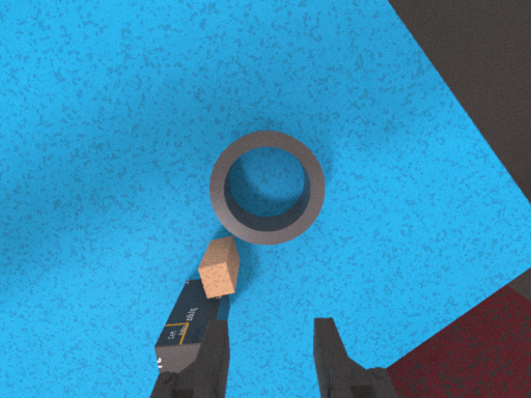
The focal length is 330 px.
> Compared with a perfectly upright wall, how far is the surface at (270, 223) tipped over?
0 degrees.
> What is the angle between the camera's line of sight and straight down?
13 degrees.
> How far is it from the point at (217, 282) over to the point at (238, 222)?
5.5 cm.
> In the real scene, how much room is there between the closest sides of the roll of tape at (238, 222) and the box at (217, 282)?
1.7 cm.
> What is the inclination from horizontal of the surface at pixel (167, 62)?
0 degrees.
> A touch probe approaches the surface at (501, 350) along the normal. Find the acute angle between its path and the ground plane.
0 degrees.
